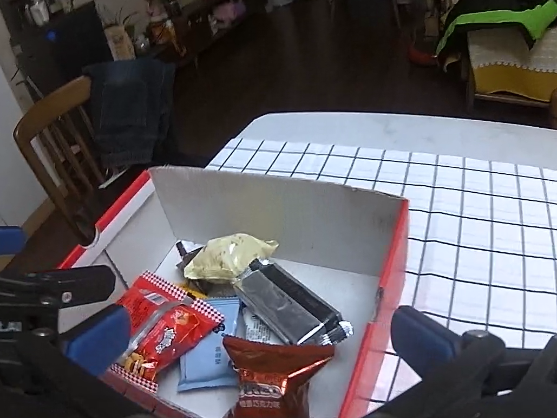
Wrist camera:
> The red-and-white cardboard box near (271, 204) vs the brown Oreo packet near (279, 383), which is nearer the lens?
The brown Oreo packet
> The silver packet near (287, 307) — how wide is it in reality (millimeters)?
47 mm
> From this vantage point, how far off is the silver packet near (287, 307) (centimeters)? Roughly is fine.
32 cm
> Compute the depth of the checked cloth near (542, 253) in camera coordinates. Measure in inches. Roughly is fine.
14 in
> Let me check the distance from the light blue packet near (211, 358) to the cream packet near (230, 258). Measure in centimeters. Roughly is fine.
9 cm
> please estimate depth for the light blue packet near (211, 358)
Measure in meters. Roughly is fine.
0.33 m
